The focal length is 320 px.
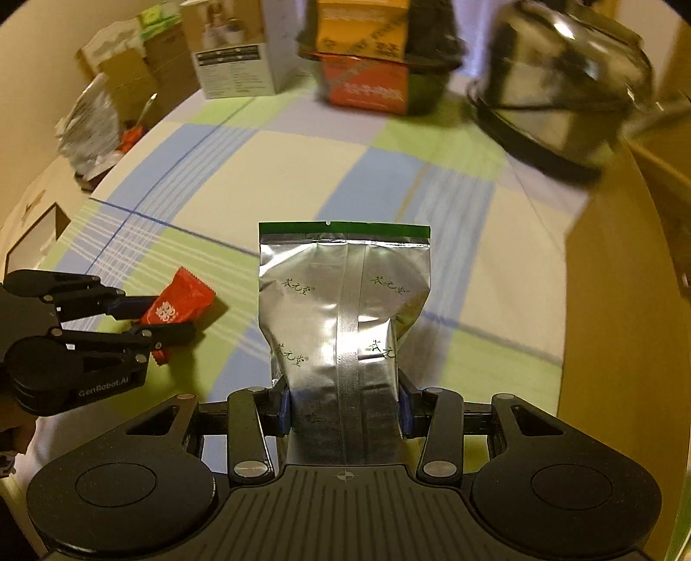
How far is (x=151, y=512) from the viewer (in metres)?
0.039

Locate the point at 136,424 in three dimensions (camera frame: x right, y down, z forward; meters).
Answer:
(-0.052, 0.031, 0.063)

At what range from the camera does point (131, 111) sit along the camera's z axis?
0.819 metres

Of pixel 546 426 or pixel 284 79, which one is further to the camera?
pixel 284 79

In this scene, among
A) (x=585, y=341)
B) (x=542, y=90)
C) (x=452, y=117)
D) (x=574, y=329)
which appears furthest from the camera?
(x=452, y=117)

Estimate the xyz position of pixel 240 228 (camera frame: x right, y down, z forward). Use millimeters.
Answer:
(-97, -66, 281)

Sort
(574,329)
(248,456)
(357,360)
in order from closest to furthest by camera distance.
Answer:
(248,456) → (357,360) → (574,329)

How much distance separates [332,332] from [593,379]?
0.167 m

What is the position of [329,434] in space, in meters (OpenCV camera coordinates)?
(-0.006, 0.045, 0.103)

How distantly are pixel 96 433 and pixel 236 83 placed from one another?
1.566ft

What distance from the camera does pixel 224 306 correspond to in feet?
0.799

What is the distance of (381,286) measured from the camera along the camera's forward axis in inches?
4.69

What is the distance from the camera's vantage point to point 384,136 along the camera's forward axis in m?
0.337

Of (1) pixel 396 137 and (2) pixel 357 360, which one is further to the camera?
(1) pixel 396 137

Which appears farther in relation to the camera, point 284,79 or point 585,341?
point 284,79

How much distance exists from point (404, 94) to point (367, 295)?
0.318 meters

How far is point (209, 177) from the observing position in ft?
1.051

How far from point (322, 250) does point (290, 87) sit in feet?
1.378

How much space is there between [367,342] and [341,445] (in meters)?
0.037

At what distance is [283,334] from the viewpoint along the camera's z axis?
115mm

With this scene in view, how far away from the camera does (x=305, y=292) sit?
0.398ft

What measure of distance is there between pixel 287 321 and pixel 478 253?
0.199m

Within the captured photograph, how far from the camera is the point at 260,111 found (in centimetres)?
38.2
